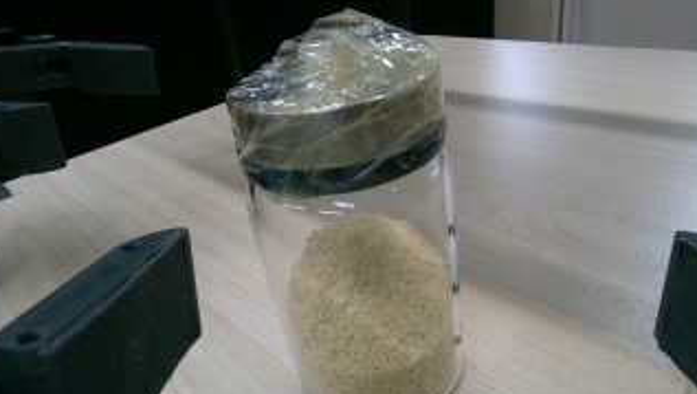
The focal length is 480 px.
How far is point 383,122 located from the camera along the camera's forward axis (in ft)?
0.346

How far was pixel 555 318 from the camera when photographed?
0.182 metres

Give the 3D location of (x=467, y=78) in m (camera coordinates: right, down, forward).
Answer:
(0.117, -0.117, 0.467)

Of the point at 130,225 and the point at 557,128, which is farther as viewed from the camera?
the point at 557,128

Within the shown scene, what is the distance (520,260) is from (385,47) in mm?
138

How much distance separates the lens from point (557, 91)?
1.313ft

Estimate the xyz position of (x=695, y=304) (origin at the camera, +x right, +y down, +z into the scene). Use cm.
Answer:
(5.9, 1.8, 7.7)

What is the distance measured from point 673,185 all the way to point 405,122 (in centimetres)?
21.7

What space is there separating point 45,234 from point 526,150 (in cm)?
31.3

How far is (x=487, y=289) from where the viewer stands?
203 millimetres

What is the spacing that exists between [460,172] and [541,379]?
0.160 metres

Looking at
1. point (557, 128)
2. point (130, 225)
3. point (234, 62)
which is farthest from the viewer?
point (234, 62)

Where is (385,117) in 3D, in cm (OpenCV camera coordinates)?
(0.8, -1.7, 10.5)

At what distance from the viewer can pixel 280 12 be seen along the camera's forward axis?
1.090 metres

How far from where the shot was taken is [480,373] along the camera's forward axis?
0.166 meters

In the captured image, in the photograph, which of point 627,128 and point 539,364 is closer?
point 539,364

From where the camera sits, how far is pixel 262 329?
8.02 inches

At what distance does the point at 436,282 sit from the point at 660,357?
9.4 centimetres

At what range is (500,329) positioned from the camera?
0.182 m

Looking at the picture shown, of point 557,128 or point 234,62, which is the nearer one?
point 557,128

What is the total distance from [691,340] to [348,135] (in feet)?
0.248

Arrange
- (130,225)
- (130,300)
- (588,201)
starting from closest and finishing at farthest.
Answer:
1. (130,300)
2. (588,201)
3. (130,225)

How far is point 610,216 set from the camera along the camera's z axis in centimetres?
23.3
